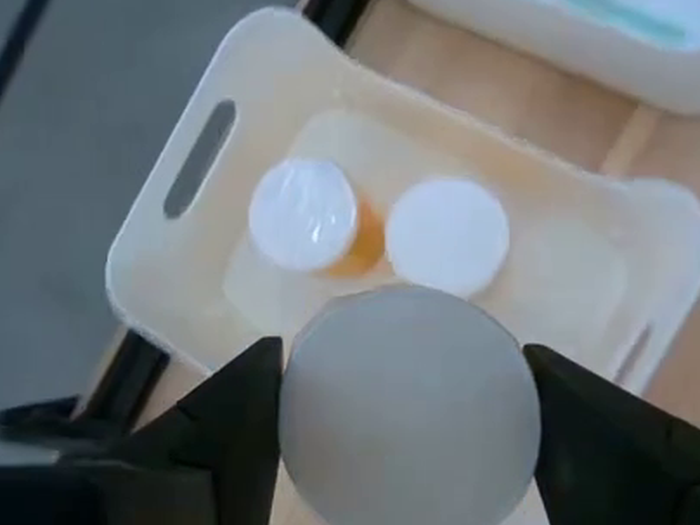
How much distance separates the camera from the white cap @ (406, 416)?

Around 9.0 centimetres

Report the depth value at the surface at (690, 130).

Around 24.6 centimetres

Does the surface at (685, 352) sit beyond the 12 centimetres mark from the camera?

Yes

In this picture, how far from the camera is the surface at (669, 198)?

Around 18.0 centimetres

The surface at (600, 30) vs the surface at (518, 210): is the first one nearer the camera?

Yes

For this image, determine the depth of the surface at (203, 508).

Around 5.5 centimetres

Say the depth of the surface at (551, 68).

Around 26.7 centimetres

